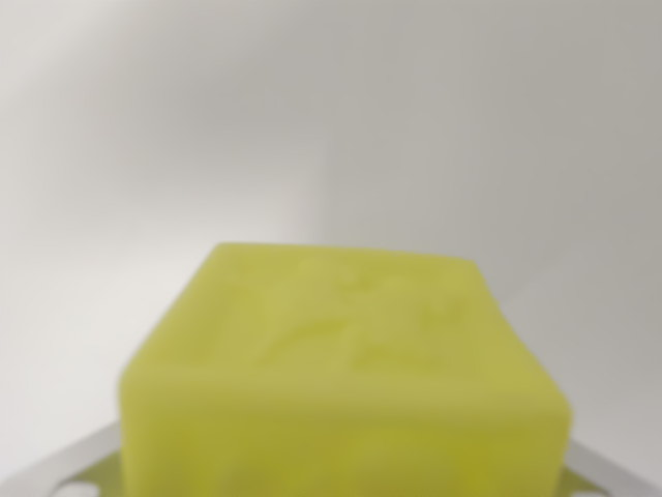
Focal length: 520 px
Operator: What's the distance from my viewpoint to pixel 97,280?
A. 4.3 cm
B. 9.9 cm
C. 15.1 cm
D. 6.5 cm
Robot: C
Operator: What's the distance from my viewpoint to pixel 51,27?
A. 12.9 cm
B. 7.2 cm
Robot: A
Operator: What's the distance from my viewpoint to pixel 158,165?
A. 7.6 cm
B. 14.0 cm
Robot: B
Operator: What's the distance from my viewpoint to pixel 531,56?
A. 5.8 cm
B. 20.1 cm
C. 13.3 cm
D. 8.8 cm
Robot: C
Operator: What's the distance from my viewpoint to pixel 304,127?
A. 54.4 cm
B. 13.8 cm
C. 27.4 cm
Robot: B
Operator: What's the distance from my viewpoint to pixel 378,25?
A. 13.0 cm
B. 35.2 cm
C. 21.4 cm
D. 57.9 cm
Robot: A
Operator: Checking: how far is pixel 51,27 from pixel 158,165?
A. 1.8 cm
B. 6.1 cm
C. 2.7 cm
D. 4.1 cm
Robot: D
